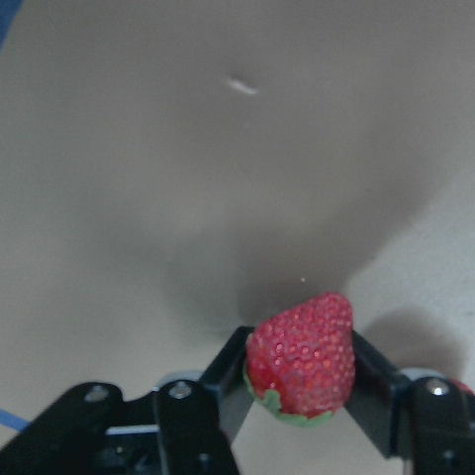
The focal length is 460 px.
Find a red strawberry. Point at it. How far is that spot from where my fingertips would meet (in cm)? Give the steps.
Where the fingertips would meet: pixel (294, 348), depth ≈ 15.9 cm
Red strawberry: pixel (300, 356), depth ≈ 12.3 cm
Forward = object depth - fingertip depth = 12.3 - 15.9 = -3.6 cm
Right of the fingertips ≈ -0.1 cm
Down from the fingertips ≈ -0.6 cm
Total distance = sqrt(forward^2 + right^2 + down^2) = sqrt((-3.6)^2 + (-0.1)^2 + (-0.6)^2) = 3.7 cm
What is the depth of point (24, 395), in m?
0.174
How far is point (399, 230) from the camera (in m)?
0.125
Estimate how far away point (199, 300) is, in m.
0.142
